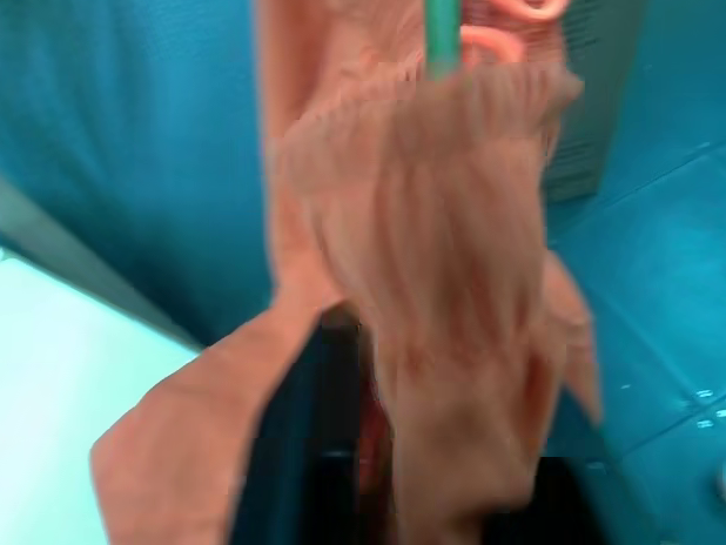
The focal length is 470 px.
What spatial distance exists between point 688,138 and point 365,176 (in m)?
1.126

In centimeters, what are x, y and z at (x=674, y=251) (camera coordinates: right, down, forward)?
(60.8, -4.0, 90.4)

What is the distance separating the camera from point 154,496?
0.104 m

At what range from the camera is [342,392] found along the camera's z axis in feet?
0.214

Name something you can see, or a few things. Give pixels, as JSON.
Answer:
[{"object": "waistband", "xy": [477, 102]}]

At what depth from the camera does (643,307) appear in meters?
0.892

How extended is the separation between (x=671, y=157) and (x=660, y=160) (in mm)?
20

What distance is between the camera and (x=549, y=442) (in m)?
0.061

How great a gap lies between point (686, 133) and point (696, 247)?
0.777 feet

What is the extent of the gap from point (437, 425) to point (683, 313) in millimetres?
1009

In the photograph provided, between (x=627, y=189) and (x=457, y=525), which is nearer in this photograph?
(x=457, y=525)

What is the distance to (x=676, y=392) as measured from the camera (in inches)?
33.02

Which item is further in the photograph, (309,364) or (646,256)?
(646,256)

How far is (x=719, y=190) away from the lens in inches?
36.12

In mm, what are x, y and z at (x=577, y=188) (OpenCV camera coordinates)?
(402, -158, 870)

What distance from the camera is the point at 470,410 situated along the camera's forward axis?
0.204 feet

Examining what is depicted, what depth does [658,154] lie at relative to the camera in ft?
3.092
